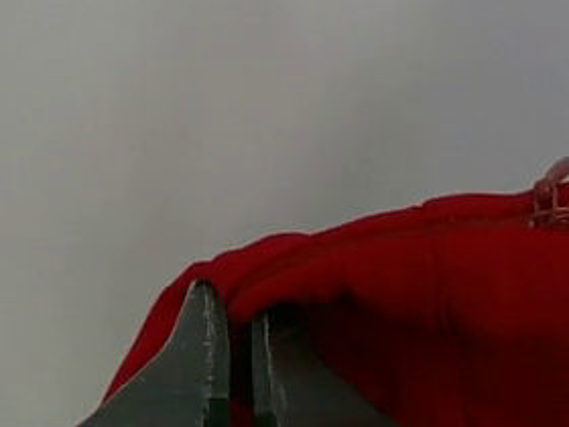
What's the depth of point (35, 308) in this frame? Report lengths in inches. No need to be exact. 19
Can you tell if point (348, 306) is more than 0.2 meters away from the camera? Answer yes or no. no
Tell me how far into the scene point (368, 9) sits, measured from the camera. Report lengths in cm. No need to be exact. 36
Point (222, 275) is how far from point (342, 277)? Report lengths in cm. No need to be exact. 2
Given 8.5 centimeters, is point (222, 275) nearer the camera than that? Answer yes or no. no
